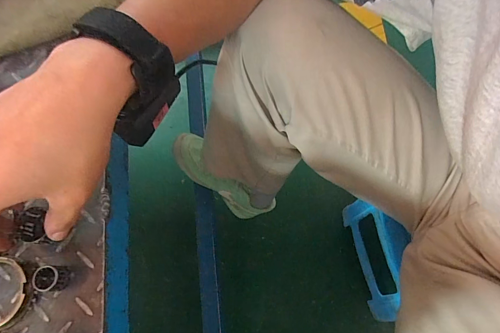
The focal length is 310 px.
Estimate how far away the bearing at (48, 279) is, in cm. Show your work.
Opposite edges: (31, 279), (70, 279)
Real size ~ 3.3 cm
Size in the image = 70 - 31 = 39 px
Depth = focal length * real size / size in the image = 310 * 3.3 / 39 = 26.2 cm
